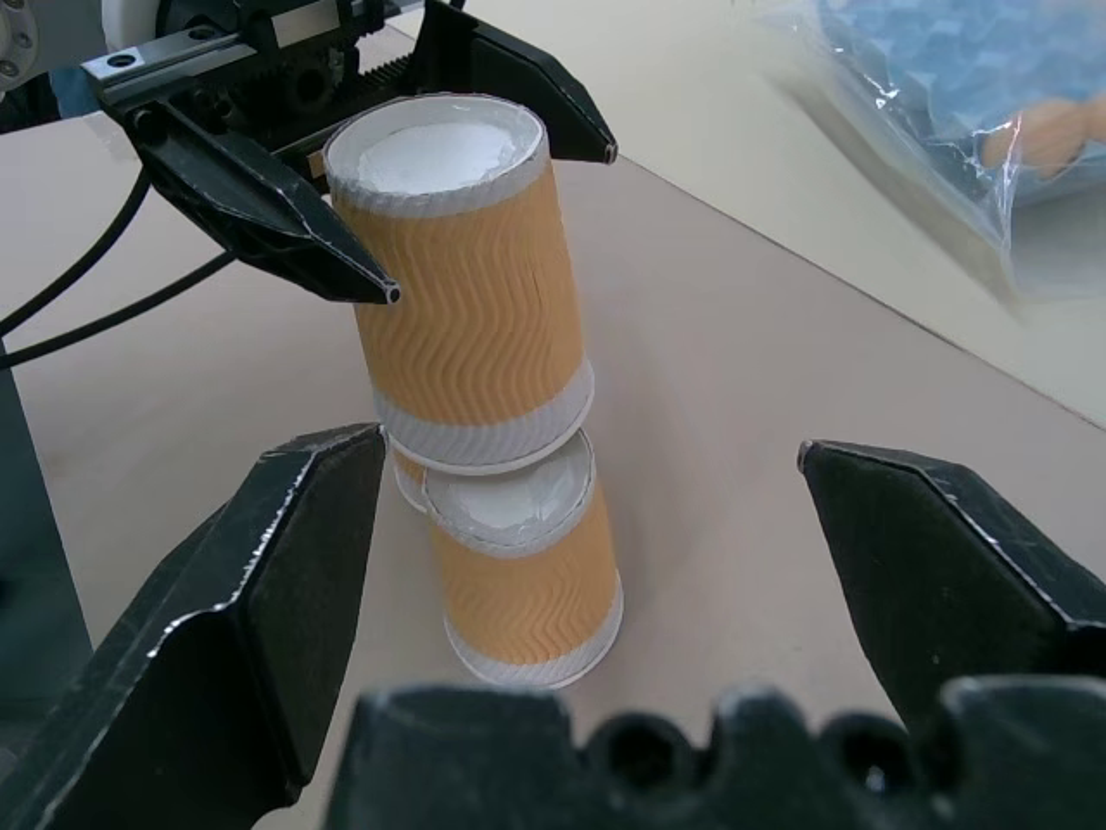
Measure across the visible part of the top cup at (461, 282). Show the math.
Physical span ≈ 10.0 cm
Opposite edges: (426, 97), (497, 471)
Span in pixels = √((497 − 426)² + (471 − 97)²) = 381 px
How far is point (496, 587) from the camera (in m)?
0.209
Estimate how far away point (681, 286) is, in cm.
39.0
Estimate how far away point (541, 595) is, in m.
0.211
